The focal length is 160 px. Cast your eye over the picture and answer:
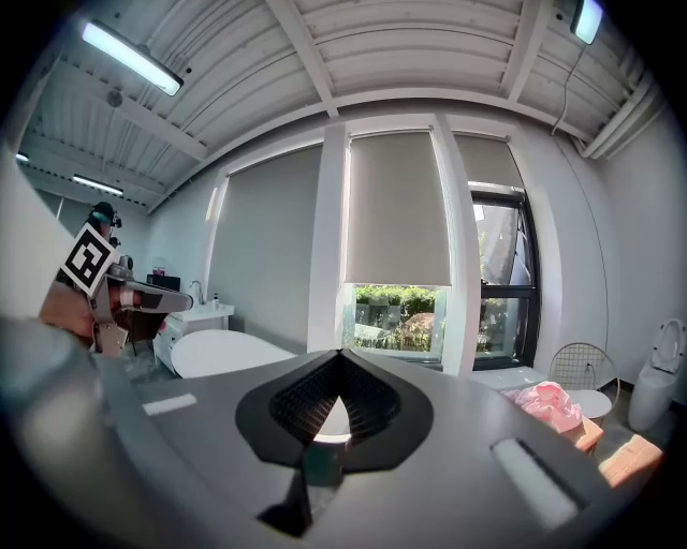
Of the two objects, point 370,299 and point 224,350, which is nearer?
point 224,350

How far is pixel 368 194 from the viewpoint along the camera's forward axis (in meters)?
1.232

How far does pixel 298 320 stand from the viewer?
1.289m

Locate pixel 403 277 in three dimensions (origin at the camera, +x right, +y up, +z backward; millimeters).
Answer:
(435, -45, -1101)

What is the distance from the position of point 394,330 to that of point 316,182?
1.490 metres

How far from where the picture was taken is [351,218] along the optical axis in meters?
1.255

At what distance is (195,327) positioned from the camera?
973 mm

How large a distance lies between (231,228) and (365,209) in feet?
5.056

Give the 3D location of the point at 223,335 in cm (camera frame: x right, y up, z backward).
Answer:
(-91.4, -50.0, -104.4)

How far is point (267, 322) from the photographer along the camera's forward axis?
4.504ft

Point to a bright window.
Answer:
(399, 317)

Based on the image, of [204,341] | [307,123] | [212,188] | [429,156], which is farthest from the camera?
[212,188]

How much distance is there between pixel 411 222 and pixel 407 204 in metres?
0.154

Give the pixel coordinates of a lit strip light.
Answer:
(130, 56)

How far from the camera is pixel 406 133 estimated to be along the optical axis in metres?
1.182

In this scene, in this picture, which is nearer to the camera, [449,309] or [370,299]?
[449,309]

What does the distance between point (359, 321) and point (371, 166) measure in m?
1.353

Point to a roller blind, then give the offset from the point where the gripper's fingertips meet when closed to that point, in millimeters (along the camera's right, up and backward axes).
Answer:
(397, 204), offset (440, 569, -1054)

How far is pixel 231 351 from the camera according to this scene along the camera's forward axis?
94.5cm

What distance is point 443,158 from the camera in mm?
977
